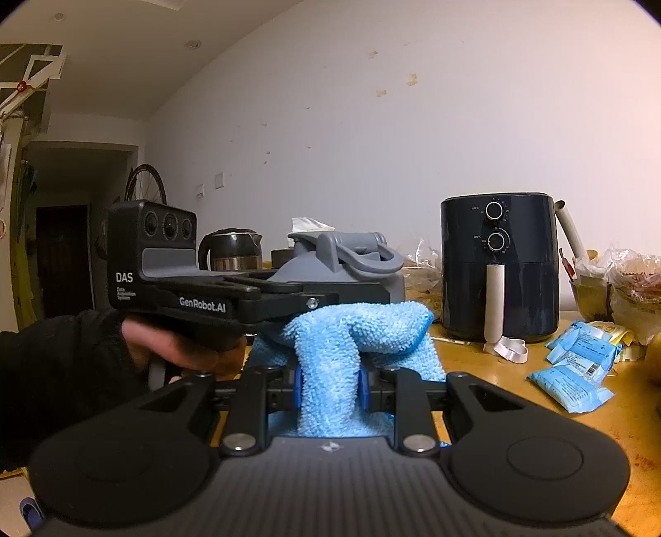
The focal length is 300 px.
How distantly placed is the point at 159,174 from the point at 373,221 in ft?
6.448

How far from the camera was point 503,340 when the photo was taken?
0.475 m

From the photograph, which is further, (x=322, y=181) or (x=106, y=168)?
(x=106, y=168)

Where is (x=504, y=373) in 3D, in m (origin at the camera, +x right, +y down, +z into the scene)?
(0.269, 0.145, 0.398)

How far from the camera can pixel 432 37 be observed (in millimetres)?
879

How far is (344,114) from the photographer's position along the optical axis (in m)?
1.156

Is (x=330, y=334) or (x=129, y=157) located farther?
(x=129, y=157)

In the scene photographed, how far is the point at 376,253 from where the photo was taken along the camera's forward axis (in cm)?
18.3

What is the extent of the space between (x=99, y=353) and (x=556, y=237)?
72.0 centimetres

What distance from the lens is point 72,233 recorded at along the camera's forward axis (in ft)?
10.006

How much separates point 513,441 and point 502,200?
0.553 metres

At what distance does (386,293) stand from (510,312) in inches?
17.94

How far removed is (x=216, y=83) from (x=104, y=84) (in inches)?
41.98

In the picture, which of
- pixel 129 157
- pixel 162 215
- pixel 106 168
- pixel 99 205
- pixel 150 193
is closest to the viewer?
pixel 162 215

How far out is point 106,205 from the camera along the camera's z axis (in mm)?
2822

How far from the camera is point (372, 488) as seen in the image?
44mm

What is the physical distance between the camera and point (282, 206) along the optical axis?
1.402 meters

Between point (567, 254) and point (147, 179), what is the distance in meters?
2.744

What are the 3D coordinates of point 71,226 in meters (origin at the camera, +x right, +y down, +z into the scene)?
(-3.498, -0.708, 3.035)

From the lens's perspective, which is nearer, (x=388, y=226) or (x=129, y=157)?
(x=388, y=226)

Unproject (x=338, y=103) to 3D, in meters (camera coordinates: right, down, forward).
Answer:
(0.040, -0.751, 1.165)

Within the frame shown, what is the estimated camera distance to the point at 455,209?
0.566 metres

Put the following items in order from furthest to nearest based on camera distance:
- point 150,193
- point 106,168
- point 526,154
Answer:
1. point 106,168
2. point 150,193
3. point 526,154
